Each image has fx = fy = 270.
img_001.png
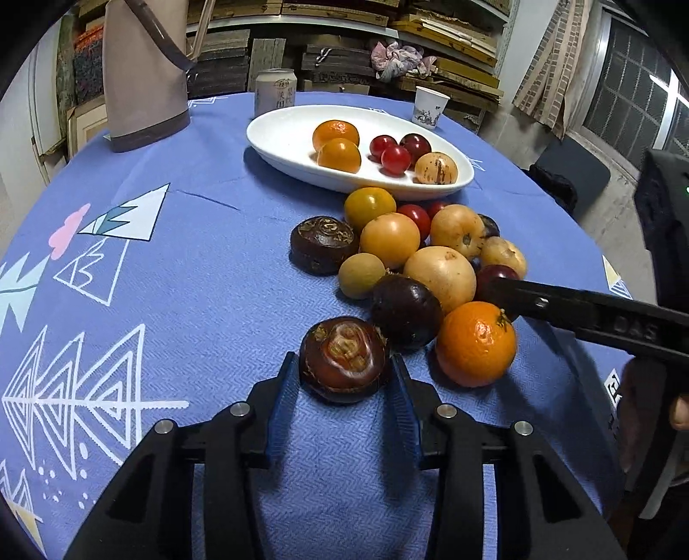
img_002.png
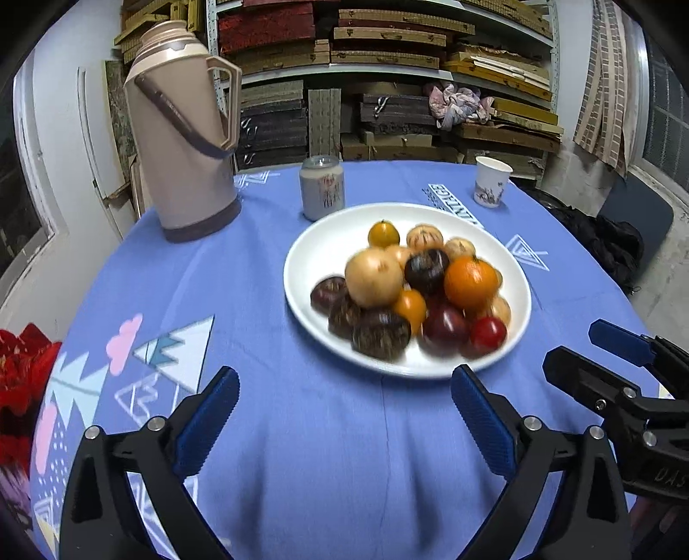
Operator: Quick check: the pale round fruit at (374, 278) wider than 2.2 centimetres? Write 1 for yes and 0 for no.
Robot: 1
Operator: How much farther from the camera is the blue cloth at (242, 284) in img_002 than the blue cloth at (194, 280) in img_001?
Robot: 14.6 centimetres
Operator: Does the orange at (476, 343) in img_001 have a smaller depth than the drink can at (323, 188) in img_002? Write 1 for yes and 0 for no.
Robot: 1
